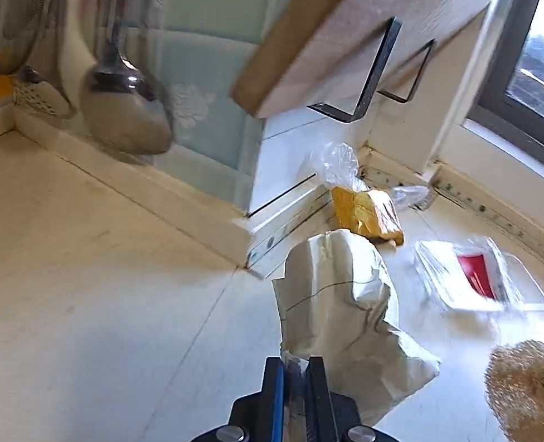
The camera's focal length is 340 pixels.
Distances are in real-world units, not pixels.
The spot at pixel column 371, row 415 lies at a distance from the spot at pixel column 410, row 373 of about 1.9 cm.
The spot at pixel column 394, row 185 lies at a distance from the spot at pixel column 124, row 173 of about 30.5 cm.
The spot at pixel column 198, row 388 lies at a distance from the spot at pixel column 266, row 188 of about 15.1 cm.
